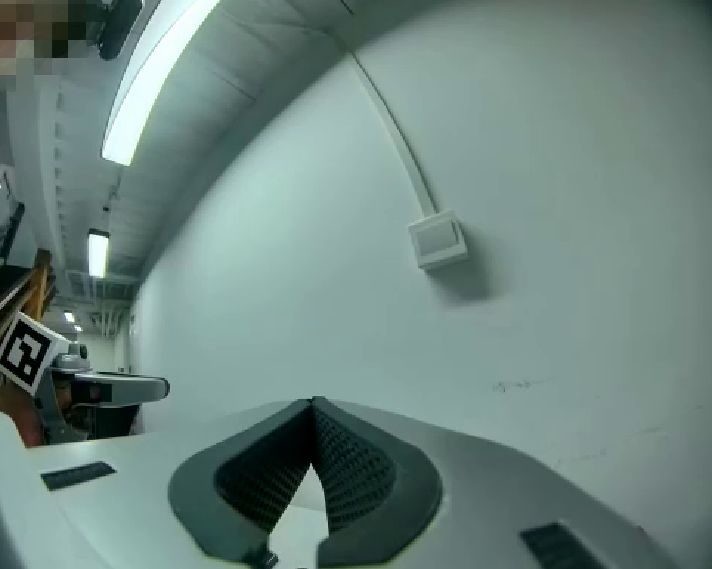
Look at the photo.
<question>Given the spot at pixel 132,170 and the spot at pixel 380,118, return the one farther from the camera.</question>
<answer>the spot at pixel 132,170</answer>
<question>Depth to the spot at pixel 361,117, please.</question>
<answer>57.3 cm</answer>
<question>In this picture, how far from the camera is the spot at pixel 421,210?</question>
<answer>45.3 cm</answer>
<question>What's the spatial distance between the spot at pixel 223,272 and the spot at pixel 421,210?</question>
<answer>80.7 cm</answer>
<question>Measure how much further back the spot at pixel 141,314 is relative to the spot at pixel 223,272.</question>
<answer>110.6 cm</answer>
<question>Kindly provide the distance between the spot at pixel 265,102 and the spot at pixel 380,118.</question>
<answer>82.7 cm</answer>
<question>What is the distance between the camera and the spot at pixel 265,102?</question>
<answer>92.4 cm</answer>
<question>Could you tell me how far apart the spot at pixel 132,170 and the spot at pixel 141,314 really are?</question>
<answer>182.5 cm</answer>
